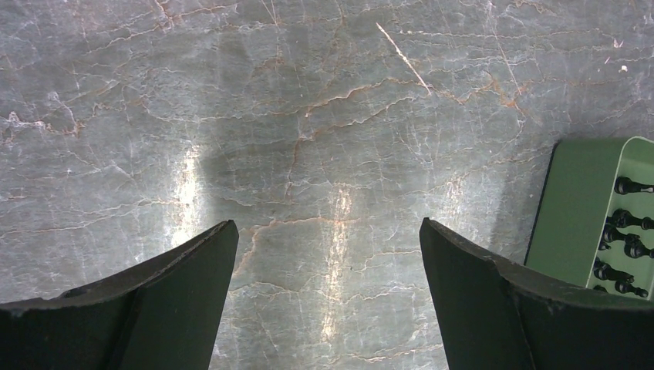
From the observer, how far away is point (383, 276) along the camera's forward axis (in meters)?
0.27

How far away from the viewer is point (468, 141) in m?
0.28

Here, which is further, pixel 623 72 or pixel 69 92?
pixel 623 72

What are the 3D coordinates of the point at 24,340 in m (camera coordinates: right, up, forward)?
(-0.045, -0.023, 0.049)

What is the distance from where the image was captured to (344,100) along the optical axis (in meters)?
0.25

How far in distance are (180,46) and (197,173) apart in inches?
3.31

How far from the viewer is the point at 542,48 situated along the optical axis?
28.9cm

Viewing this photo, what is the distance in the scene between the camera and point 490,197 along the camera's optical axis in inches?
11.53

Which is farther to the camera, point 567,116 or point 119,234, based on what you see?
point 567,116

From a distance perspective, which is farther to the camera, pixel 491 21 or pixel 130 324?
pixel 491 21

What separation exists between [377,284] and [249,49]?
20.3 cm

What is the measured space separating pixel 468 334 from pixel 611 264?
34.8cm

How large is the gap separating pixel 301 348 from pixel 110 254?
0.15 metres

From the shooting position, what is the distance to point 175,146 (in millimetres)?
222

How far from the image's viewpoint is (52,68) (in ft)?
0.65

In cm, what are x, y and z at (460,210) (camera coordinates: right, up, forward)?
(11.1, -2.2, 28.6)

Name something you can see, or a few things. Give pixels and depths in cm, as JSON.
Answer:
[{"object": "tray", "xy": [578, 209], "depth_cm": 27.3}]

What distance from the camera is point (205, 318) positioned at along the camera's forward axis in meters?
0.11
